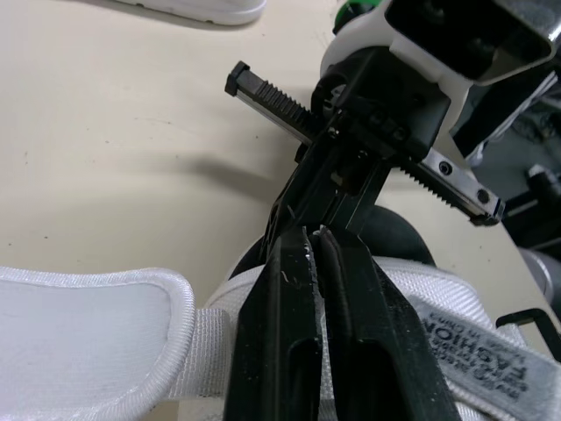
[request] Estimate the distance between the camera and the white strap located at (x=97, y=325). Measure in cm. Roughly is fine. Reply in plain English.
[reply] Looking through the camera, the white strap located at (x=97, y=325) is about 9 centimeters away.
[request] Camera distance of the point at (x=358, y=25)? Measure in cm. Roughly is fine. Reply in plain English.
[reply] Relative to the camera, the point at (x=358, y=25) sits at a depth of 13 centimeters.
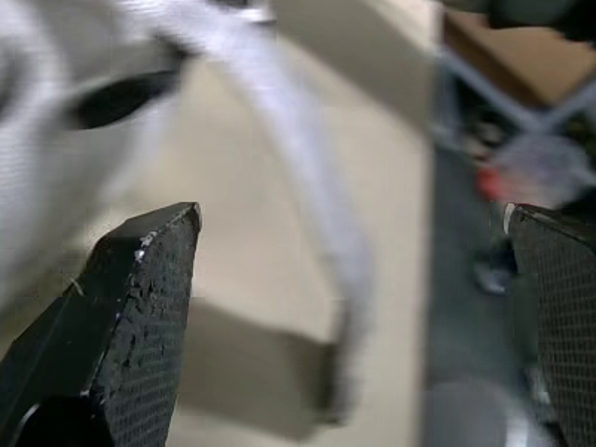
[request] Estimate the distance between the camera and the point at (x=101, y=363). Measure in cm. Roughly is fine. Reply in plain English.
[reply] Looking through the camera, the point at (x=101, y=363) is about 6 centimeters away.
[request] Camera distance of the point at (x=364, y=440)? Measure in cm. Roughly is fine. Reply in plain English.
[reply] Relative to the camera, the point at (x=364, y=440) sits at a depth of 17 centimeters.
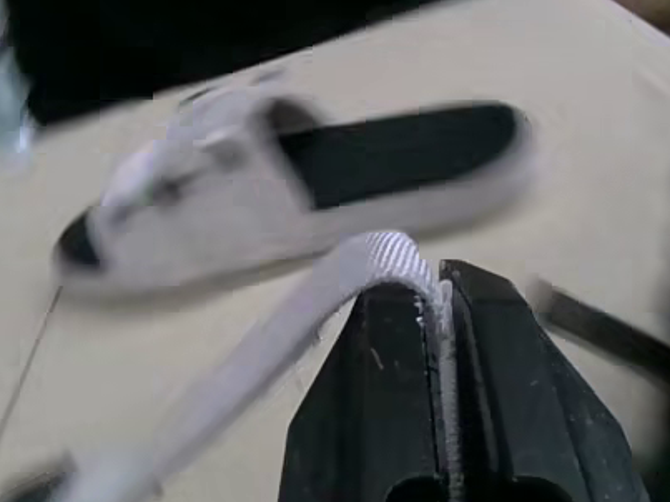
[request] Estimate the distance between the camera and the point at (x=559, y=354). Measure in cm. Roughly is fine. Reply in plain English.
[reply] Looking through the camera, the point at (x=559, y=354) is about 7 centimeters away.
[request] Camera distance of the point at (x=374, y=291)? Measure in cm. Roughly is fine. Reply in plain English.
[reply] Relative to the camera, the point at (x=374, y=291) sits at a depth of 8 centimeters.
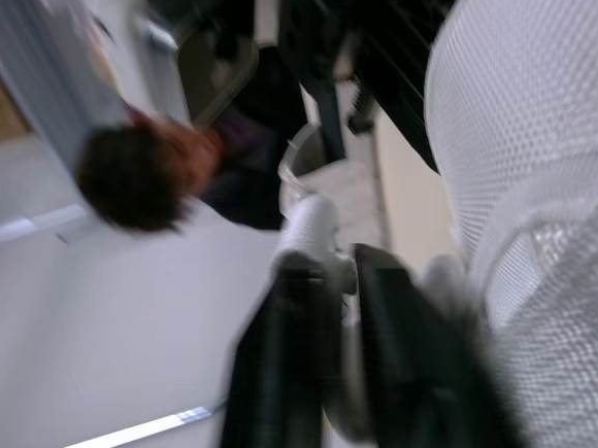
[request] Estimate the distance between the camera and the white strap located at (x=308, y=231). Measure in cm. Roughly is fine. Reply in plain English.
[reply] Looking through the camera, the white strap located at (x=308, y=231) is about 10 centimeters away.
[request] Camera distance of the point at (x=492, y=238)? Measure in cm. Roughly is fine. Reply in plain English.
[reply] Relative to the camera, the point at (x=492, y=238) sits at a depth of 7 centimeters.
